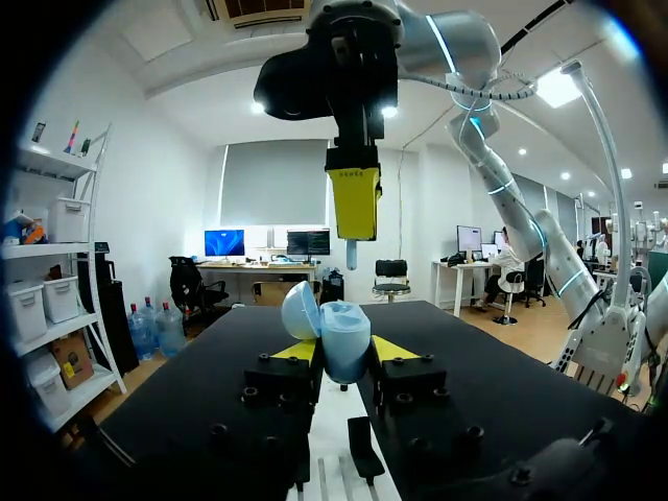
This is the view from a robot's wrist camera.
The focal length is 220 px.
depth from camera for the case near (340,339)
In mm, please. 96 mm.
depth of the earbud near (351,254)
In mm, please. It's 140 mm away.
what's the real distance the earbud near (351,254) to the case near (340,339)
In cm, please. It's about 6.0 cm.
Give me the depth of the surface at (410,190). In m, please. The depth is 2.997 m.
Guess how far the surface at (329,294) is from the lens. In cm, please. Roughly 247.7 cm from the viewpoint.
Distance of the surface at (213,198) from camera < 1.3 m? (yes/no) no
